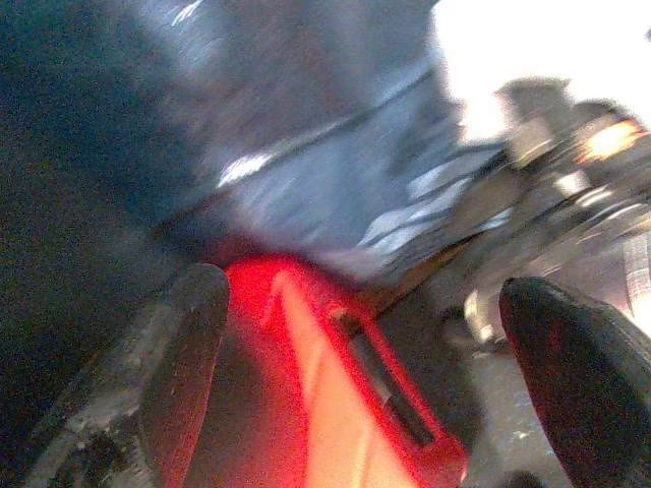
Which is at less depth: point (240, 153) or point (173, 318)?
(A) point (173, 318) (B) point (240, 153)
A
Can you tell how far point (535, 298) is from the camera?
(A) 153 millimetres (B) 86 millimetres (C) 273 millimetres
B
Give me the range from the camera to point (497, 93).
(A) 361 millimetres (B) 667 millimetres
A
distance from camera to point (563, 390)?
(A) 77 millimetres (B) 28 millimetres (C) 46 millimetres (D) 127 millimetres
A
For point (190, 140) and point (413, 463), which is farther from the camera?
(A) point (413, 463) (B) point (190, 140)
A
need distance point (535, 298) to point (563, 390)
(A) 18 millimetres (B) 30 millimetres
A
